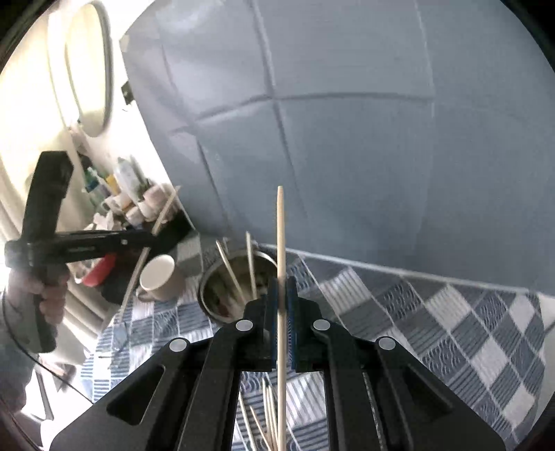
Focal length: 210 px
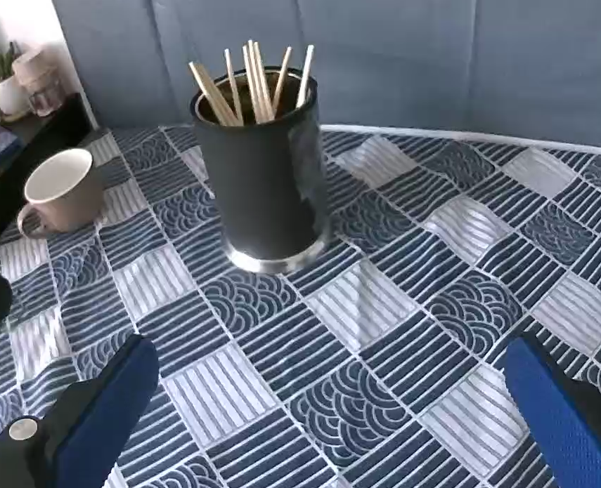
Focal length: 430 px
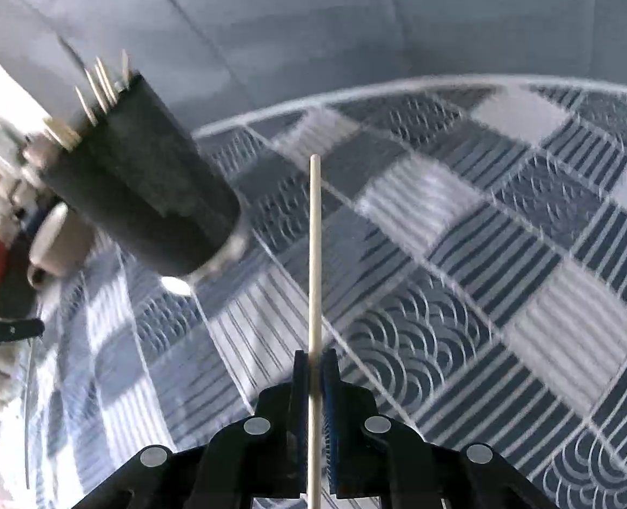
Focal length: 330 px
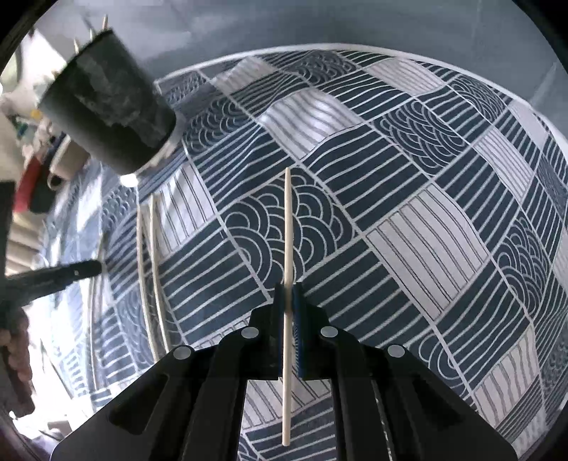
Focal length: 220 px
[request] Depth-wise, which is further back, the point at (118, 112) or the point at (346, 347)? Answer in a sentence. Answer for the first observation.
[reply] I think the point at (118, 112).
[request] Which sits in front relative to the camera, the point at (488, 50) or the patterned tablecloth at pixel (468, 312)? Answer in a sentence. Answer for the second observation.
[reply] The nearer one is the patterned tablecloth at pixel (468, 312).
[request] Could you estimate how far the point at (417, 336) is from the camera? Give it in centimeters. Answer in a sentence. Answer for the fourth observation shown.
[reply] It's roughly 10.8 cm from the lens.
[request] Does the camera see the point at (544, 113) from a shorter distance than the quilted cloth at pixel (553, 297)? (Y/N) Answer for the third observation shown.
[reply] N
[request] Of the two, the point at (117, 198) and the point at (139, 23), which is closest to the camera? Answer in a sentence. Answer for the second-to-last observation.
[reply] That would be the point at (117, 198).
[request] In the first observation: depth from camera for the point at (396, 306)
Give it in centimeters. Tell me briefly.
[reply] About 32.1 cm from the camera.
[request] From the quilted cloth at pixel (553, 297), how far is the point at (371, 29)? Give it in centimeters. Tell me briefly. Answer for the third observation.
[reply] About 28.7 cm apart.
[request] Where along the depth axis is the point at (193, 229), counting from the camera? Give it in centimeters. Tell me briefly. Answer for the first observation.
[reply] Maybe 64.4 cm.
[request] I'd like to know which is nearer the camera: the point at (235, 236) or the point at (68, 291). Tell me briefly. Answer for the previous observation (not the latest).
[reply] The point at (235, 236), I think.
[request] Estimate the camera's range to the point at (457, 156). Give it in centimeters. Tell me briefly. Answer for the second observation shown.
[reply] 51.6 cm, roughly.
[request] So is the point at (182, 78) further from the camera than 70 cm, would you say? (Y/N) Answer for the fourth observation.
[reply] N
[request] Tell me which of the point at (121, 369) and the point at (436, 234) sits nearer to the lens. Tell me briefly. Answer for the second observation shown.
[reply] The point at (121, 369), it seems.
